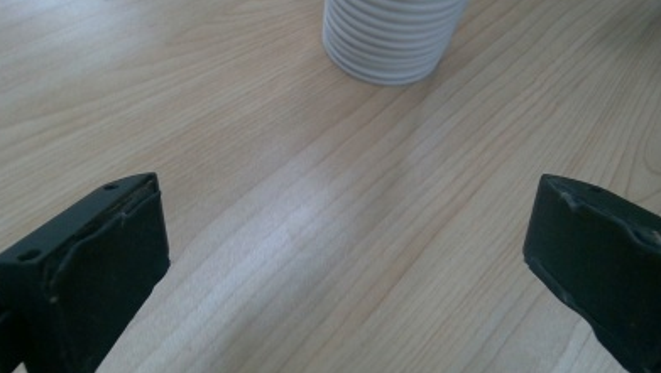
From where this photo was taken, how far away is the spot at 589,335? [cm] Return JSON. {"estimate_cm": 15.2}
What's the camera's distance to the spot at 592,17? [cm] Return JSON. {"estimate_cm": 25.3}
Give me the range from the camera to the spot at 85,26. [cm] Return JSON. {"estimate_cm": 20.5}
